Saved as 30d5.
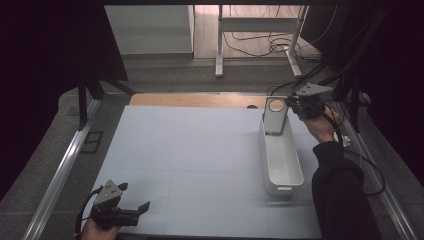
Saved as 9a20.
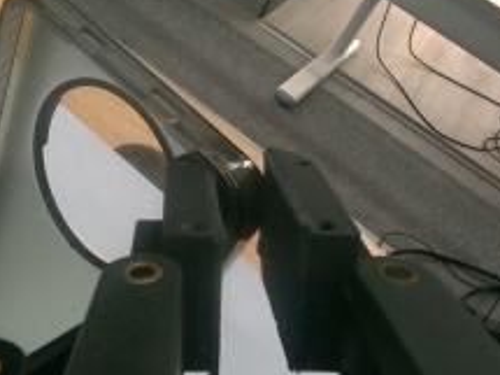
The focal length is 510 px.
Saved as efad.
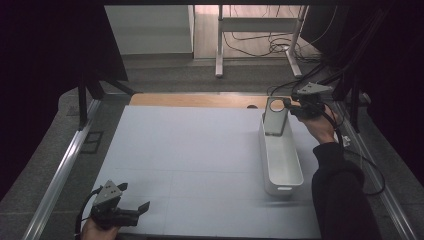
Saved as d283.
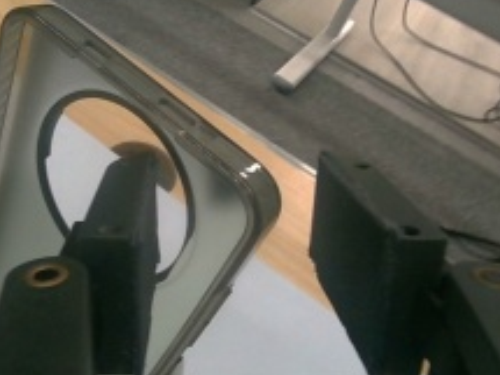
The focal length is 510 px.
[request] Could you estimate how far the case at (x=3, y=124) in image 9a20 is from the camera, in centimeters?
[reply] 14.6
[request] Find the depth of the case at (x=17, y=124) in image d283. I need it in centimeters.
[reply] 13.0
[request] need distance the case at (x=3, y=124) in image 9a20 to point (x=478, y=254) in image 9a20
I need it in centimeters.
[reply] 141.1
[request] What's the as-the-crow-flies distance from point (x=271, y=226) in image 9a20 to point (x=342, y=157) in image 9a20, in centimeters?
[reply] 133.6
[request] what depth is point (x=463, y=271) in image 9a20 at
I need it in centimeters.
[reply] 132.6
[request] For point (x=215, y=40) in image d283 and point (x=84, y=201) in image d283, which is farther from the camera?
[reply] point (x=215, y=40) in image d283
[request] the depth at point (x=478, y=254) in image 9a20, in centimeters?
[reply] 138.1
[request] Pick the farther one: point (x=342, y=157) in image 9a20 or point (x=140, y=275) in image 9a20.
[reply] point (x=342, y=157) in image 9a20
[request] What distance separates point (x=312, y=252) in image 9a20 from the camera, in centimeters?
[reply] 7.7
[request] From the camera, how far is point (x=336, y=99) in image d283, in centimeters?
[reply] 149.5
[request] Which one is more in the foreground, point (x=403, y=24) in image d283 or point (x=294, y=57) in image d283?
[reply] point (x=294, y=57) in image d283
